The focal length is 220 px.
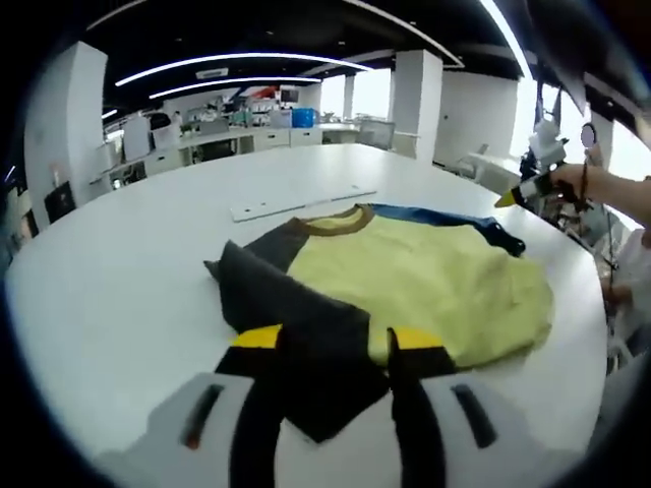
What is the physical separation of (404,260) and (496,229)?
219mm

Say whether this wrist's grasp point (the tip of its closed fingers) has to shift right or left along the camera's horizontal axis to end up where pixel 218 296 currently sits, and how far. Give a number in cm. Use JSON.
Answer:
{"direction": "left", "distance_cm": 11.5}

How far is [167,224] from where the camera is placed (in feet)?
1.005

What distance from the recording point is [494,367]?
124 mm

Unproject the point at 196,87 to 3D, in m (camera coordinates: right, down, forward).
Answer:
(-3.951, -4.392, 4.032)

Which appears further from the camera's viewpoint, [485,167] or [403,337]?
[485,167]

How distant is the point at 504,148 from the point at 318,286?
5.100m

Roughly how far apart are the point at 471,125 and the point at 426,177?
4.743 meters

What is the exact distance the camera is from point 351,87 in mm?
5305

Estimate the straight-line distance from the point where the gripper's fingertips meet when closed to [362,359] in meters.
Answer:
0.039

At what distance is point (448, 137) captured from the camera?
4.163 meters

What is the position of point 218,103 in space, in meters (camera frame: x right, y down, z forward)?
(-3.331, -3.948, 4.576)

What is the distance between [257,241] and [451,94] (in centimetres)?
563.3

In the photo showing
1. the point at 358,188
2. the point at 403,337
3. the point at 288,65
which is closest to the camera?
the point at 403,337

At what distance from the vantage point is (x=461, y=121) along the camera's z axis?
3.740 meters

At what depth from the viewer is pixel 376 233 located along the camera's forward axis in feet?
0.979

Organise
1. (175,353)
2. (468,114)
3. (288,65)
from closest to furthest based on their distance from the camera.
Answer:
(175,353), (468,114), (288,65)

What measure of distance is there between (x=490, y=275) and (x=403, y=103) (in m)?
4.661

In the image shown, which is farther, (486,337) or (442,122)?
(442,122)

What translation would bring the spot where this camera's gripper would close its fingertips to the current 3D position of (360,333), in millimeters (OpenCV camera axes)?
(22, 18, 21)

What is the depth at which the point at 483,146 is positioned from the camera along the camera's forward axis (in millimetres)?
2322

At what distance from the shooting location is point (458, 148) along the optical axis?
4057 millimetres

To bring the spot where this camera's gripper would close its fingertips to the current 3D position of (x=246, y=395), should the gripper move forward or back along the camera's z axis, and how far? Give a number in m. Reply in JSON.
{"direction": "back", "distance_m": 0.071}

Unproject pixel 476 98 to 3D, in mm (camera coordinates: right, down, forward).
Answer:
(3201, -3192, 3205)

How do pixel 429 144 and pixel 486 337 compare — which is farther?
pixel 429 144

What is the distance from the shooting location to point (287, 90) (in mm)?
4209

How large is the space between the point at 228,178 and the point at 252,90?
668.6 centimetres
